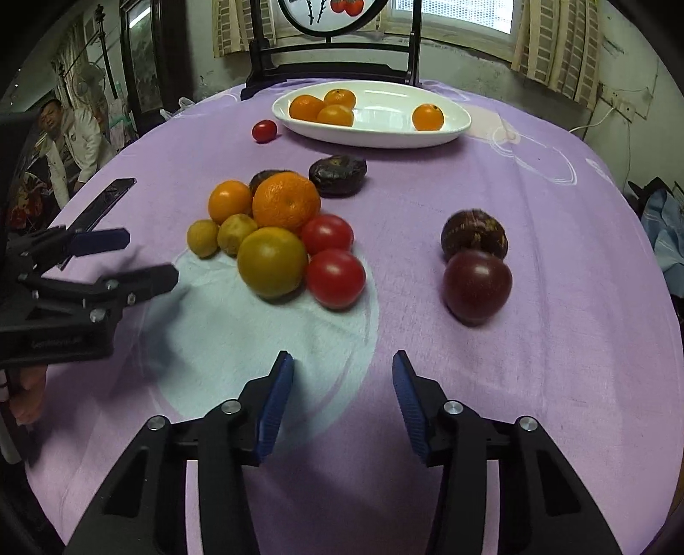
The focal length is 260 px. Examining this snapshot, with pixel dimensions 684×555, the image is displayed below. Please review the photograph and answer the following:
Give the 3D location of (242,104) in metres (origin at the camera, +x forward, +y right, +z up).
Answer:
(0.380, -0.192, 0.354)

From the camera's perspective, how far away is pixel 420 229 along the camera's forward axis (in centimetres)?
17.8

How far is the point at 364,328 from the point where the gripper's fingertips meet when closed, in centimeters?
2.1

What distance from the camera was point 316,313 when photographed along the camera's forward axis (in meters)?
0.143

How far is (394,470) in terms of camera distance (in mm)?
96

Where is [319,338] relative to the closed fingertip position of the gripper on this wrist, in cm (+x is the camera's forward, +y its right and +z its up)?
(0.5, -1.3, 1.2)

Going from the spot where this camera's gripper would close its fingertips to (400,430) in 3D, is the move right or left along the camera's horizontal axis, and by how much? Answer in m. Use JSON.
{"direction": "right", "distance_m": 0.025}

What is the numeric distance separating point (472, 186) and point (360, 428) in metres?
0.222

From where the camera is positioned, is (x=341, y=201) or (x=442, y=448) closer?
(x=442, y=448)

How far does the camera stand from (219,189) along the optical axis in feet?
0.541

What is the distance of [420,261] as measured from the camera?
16.1 centimetres

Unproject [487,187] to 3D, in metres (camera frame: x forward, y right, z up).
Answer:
(0.211, 0.137, 0.099)

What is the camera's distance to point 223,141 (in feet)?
0.924

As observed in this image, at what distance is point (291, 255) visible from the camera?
13.1cm

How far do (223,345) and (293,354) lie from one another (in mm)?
40

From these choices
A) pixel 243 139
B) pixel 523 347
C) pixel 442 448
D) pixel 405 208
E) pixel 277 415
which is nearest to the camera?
pixel 442 448

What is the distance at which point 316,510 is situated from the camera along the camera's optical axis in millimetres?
85

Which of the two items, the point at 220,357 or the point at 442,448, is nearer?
the point at 442,448

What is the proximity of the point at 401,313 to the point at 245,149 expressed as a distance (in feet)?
0.852

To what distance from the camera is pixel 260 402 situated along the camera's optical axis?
0.259 feet

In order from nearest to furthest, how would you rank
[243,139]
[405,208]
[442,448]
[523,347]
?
[442,448] < [523,347] < [405,208] < [243,139]

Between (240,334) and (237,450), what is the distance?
0.082 metres

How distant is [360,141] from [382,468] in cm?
25.0

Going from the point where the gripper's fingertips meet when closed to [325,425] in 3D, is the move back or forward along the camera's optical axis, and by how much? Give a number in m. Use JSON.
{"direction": "back", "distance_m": 0.020}

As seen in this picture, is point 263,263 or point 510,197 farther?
point 510,197

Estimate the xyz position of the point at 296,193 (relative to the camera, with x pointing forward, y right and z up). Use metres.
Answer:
(0.152, -0.029, 0.060)

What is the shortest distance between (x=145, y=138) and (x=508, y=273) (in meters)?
0.594
